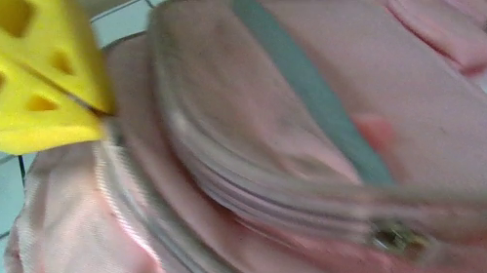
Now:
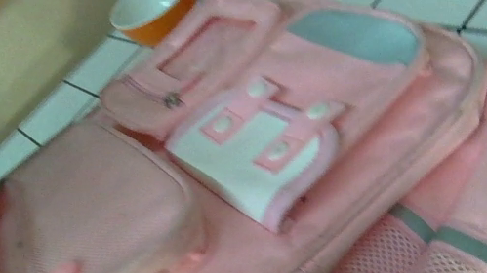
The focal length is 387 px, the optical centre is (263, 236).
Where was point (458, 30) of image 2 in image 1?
out of view
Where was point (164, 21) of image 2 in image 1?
out of view
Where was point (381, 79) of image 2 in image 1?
out of view
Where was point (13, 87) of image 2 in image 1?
out of view
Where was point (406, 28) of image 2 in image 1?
out of view
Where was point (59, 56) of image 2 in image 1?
out of view
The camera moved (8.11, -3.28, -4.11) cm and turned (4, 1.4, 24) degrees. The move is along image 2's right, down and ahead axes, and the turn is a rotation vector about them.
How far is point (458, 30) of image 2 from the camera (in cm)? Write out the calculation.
Same point in image 1: out of view, so can't triangulate
Estimated depth: about 33.4 cm
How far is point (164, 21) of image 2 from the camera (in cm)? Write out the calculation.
Same point in image 1: out of view, so can't triangulate
Estimated depth: about 45.6 cm
